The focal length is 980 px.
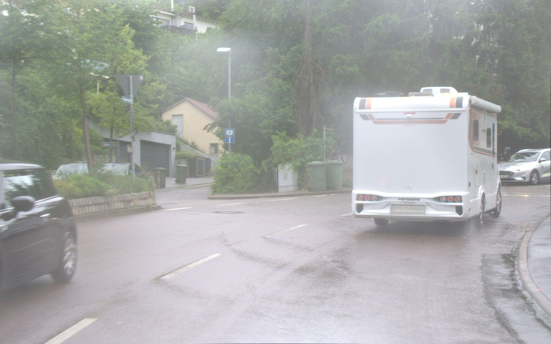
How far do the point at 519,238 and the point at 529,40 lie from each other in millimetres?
30961

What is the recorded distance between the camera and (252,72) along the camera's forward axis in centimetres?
5996

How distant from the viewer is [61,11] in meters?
22.9

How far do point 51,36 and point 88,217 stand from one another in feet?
12.5

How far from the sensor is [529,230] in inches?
779

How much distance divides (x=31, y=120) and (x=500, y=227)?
26032mm

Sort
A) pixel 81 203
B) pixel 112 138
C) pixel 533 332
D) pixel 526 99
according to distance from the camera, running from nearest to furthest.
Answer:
pixel 533 332 < pixel 81 203 < pixel 526 99 < pixel 112 138

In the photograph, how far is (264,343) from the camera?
8162 mm

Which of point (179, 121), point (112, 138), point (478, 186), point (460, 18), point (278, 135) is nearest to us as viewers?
point (478, 186)

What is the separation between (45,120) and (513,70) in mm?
22703

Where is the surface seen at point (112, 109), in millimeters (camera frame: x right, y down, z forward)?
(-8726, -3180, 53149)

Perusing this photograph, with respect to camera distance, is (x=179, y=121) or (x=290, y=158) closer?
(x=290, y=158)

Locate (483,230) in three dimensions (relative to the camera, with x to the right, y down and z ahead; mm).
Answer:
(3825, 1113, 17889)

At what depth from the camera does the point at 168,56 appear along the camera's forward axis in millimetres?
77233

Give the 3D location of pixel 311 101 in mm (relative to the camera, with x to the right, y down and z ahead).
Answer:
(1468, -2609, 38163)

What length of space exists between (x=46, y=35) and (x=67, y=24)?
105 cm

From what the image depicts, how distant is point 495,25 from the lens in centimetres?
4814

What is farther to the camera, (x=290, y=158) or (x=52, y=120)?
(x=52, y=120)

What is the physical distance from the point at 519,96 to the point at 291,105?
1393cm

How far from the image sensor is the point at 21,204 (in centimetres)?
957

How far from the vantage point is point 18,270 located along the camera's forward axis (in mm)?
9282

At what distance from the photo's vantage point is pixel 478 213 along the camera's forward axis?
17.4 metres

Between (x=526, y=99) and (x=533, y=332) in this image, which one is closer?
(x=533, y=332)
